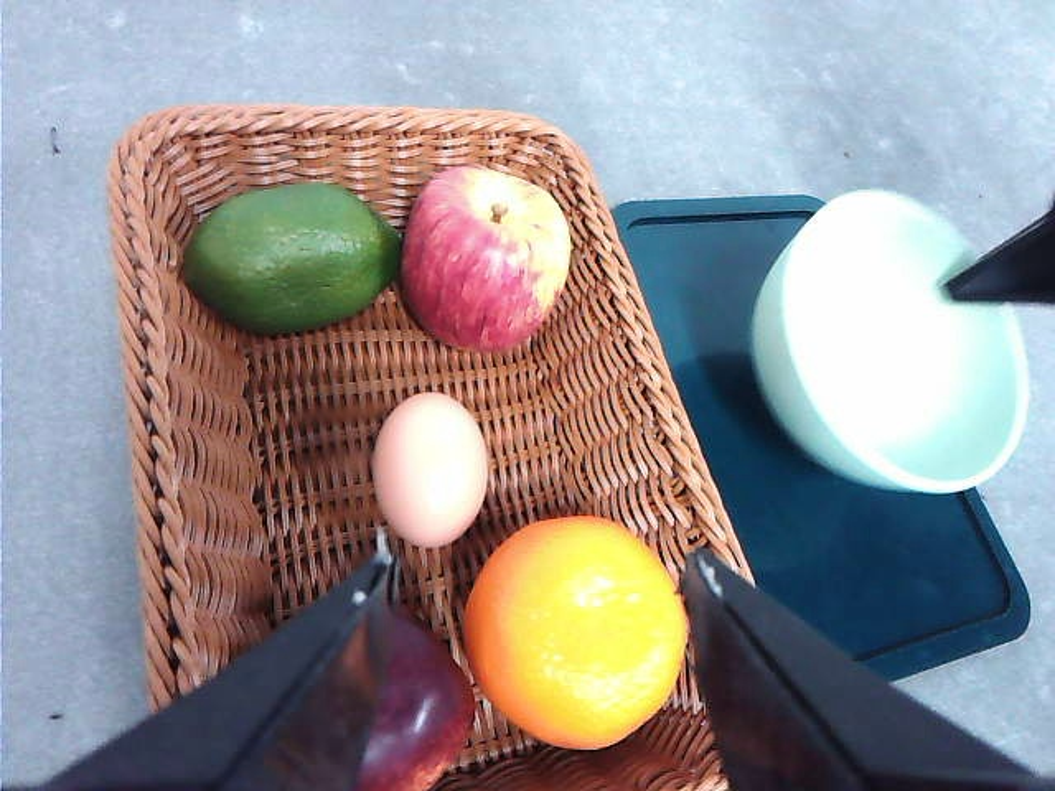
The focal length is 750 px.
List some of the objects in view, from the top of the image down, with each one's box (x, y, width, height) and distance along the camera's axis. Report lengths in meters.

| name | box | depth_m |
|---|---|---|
| brown wicker basket | [109, 105, 638, 684] | 0.299 |
| red apple | [401, 166, 169, 185] | 0.292 |
| green avocado | [183, 183, 218, 152] | 0.287 |
| light green bowl | [752, 191, 277, 302] | 0.400 |
| dark blue tray | [615, 196, 414, 483] | 0.369 |
| brown egg | [371, 392, 117, 155] | 0.277 |
| orange fruit | [463, 516, 224, 232] | 0.245 |
| red apple | [356, 610, 119, 181] | 0.227 |

